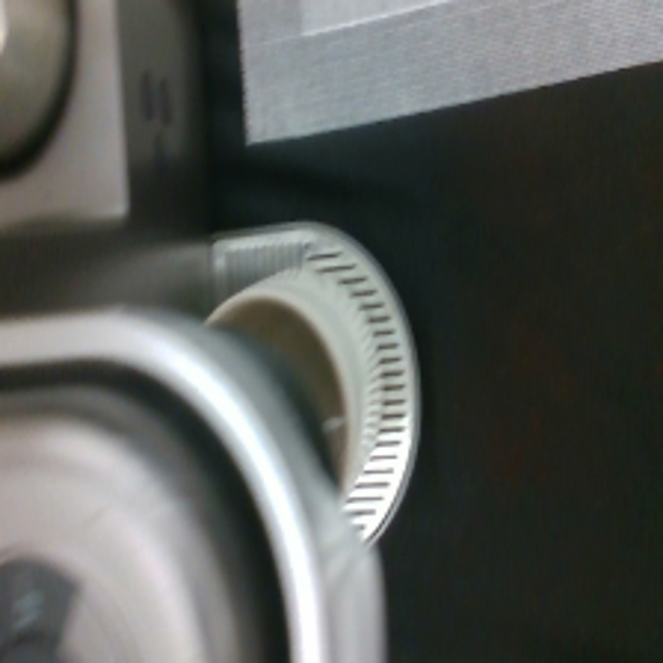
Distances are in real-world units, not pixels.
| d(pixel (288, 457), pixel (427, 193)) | 29 centimeters. |
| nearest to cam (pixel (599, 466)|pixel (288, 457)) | Pixel (288, 457). |
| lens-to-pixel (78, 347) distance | 19 centimeters. |
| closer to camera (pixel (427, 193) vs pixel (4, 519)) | Pixel (4, 519). |
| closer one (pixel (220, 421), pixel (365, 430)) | Pixel (220, 421). |
